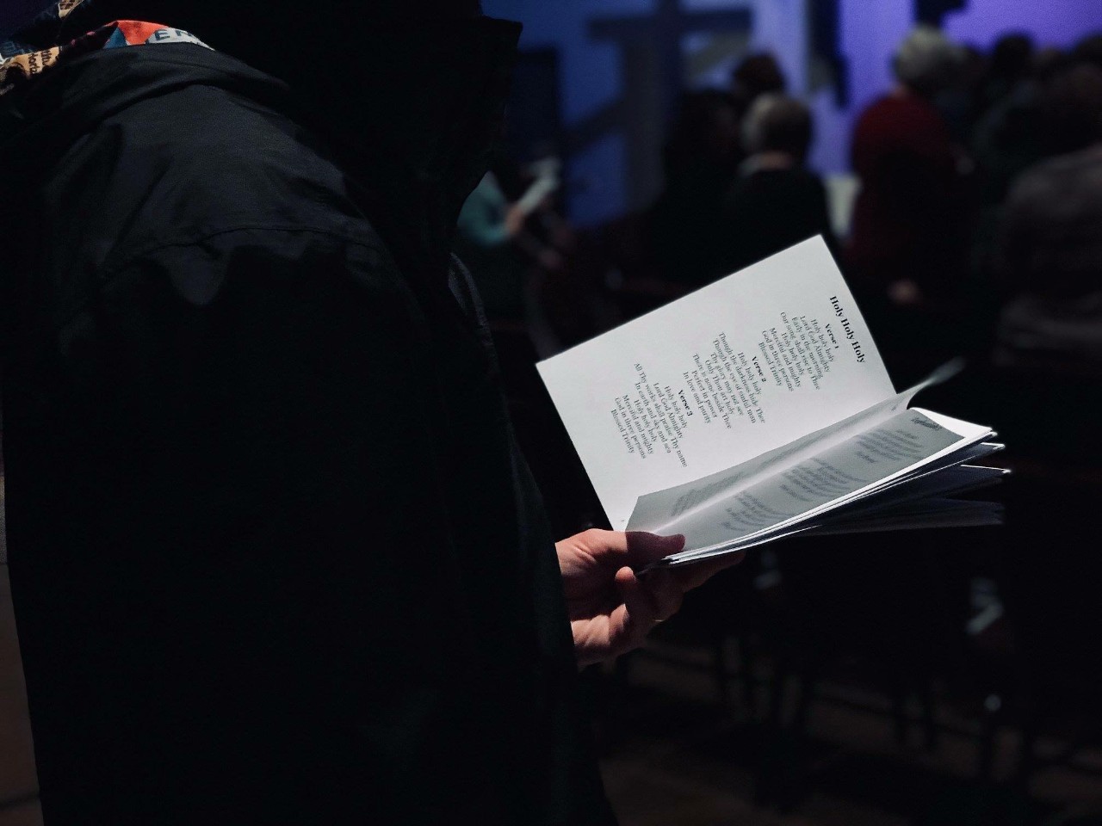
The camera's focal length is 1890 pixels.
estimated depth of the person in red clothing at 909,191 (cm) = 457.7
